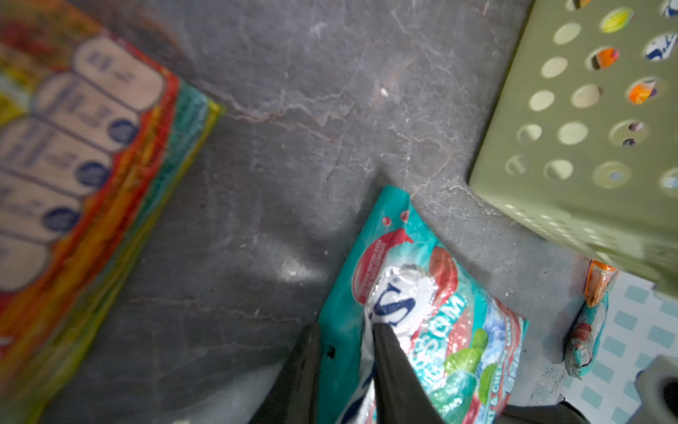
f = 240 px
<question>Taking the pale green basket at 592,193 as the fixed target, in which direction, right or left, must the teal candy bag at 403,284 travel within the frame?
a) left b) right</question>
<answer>b</answer>
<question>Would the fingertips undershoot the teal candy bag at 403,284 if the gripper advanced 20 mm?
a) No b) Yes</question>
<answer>a</answer>
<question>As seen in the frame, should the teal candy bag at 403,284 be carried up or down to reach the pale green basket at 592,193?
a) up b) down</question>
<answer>a</answer>
